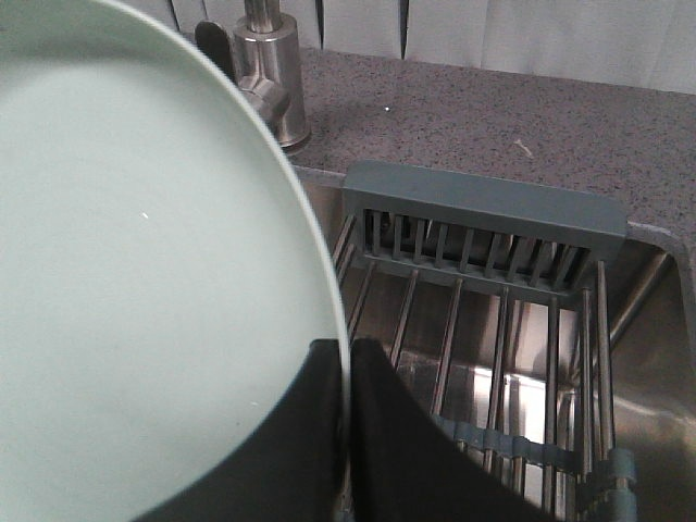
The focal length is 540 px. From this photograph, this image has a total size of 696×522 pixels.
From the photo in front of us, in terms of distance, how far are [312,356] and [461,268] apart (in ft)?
1.11

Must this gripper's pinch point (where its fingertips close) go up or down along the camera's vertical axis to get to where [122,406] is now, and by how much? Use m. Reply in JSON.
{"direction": "down", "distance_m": 0.019}

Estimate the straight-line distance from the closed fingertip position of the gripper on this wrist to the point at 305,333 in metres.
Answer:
0.03

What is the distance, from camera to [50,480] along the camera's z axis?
156 mm

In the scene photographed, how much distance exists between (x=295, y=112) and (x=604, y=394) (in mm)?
292

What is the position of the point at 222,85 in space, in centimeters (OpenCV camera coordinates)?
(-3.1, -3.9, 13.8)

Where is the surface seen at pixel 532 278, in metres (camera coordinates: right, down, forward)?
(0.145, 0.031, 0.415)

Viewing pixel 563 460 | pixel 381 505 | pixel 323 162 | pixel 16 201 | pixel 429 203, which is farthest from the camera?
pixel 323 162

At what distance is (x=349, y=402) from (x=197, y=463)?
68 mm

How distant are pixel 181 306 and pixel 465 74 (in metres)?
0.42

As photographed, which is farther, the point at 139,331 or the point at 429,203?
the point at 429,203

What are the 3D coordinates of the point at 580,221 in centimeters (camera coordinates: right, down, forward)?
(16.0, -1.2, 36.6)

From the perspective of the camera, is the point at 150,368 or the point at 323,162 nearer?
the point at 150,368

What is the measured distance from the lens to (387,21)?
50.4 centimetres

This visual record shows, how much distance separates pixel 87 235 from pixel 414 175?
277 mm

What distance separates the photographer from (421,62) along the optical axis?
1.707 feet

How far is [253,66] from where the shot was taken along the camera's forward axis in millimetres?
392

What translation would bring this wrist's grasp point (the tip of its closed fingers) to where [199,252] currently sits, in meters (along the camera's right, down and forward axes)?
(-0.042, -0.026, 0.036)

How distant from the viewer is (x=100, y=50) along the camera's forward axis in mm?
154

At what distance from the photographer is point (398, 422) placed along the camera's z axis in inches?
3.22

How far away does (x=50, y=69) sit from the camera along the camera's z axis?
159 millimetres

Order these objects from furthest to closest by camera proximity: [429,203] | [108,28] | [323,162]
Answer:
1. [323,162]
2. [429,203]
3. [108,28]

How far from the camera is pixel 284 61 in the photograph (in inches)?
15.43

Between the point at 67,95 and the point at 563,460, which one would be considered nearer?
the point at 67,95

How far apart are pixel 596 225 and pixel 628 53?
193mm

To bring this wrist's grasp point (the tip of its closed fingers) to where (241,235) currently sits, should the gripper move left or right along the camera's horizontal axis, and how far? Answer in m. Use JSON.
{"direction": "left", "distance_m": 0.030}

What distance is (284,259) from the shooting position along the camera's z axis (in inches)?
5.91
